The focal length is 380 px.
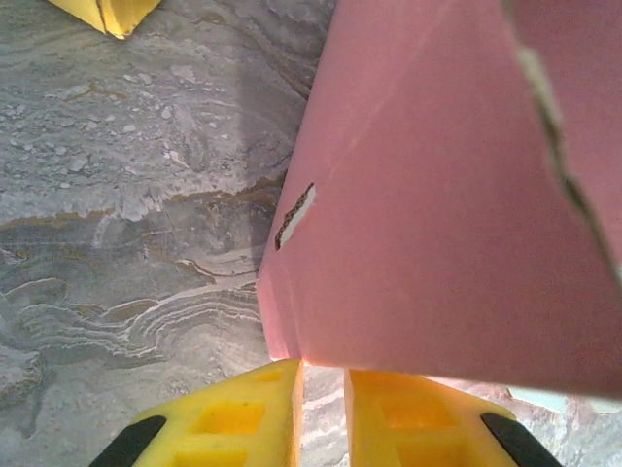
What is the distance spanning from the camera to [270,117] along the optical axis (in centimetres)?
16.9

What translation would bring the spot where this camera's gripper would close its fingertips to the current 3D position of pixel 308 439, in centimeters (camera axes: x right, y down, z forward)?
(-0.4, 3.9, 4.4)

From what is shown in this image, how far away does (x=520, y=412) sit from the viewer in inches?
6.74

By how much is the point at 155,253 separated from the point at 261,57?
0.336 feet

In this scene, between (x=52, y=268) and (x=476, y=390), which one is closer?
(x=52, y=268)

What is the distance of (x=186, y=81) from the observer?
15.9cm

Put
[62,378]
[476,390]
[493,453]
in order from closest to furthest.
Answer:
[493,453] < [62,378] < [476,390]

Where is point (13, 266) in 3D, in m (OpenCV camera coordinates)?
(-0.097, 0.010, 0.120)

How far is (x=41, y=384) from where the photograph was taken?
0.114 meters

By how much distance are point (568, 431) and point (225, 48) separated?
238 millimetres

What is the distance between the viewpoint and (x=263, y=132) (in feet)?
0.543

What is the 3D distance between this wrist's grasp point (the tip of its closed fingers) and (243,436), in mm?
37

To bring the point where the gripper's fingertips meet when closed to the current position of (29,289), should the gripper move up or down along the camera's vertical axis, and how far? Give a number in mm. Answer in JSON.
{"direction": "up", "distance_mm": 17}

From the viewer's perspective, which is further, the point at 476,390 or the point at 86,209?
the point at 476,390

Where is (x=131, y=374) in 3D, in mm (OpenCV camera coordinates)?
(-60, 46, 124)

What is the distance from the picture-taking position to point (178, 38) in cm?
16.4

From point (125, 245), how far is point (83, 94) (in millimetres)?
61

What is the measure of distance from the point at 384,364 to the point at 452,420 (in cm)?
1.4

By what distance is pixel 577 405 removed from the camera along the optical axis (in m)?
0.184

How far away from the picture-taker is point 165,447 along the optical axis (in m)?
0.056

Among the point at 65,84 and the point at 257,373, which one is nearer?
the point at 257,373

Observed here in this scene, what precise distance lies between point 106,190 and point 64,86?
44mm

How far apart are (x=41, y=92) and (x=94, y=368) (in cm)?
10.0

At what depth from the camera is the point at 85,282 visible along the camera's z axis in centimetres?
12.6

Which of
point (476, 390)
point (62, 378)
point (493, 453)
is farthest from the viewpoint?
point (476, 390)

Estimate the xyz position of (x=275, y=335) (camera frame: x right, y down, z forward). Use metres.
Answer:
(-0.013, 0.034, 0.127)

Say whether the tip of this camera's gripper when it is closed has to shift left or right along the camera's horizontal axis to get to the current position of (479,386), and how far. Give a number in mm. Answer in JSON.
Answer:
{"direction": "right", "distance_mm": 72}
